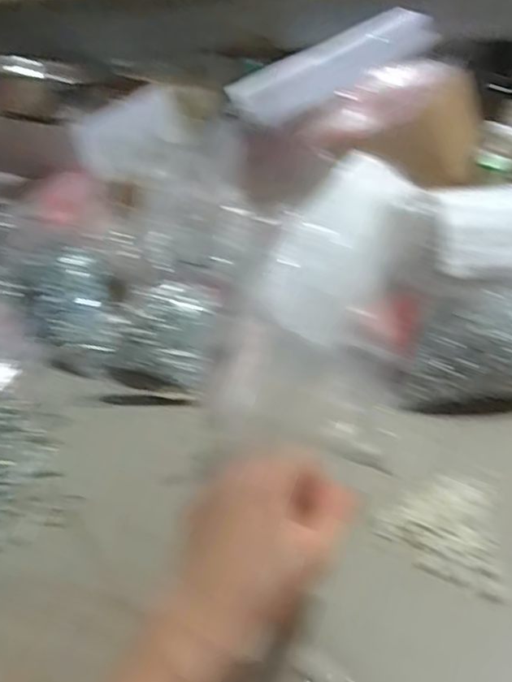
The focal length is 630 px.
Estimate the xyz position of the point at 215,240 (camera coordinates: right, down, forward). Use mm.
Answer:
(-45, -116, 717)

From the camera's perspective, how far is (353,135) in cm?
77.1

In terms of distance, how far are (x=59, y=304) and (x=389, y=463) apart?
448 millimetres

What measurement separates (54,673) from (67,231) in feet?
1.76

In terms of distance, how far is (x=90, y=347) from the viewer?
0.72 metres

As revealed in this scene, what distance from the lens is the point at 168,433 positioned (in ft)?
2.05

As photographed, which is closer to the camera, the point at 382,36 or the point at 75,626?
the point at 75,626

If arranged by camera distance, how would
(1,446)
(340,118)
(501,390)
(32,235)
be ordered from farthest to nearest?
(32,235) → (340,118) → (1,446) → (501,390)

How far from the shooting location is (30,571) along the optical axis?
1.774ft

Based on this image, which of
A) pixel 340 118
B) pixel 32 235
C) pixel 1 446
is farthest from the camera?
pixel 32 235

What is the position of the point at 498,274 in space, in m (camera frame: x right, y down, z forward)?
(0.230, -0.065, 0.583)

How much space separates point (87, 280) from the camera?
793mm

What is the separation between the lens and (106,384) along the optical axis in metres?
0.70

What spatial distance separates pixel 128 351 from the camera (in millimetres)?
691

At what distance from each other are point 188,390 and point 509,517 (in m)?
0.34

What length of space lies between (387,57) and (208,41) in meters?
0.35

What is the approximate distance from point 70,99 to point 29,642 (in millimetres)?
757

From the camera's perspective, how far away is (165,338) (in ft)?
2.27

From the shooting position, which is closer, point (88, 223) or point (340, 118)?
point (340, 118)

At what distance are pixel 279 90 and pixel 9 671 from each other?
0.66 meters

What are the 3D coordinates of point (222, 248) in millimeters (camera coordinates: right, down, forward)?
(-37, -107, 714)

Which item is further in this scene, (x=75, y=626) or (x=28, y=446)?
(x=28, y=446)

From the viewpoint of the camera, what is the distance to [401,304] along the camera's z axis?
62.4 centimetres
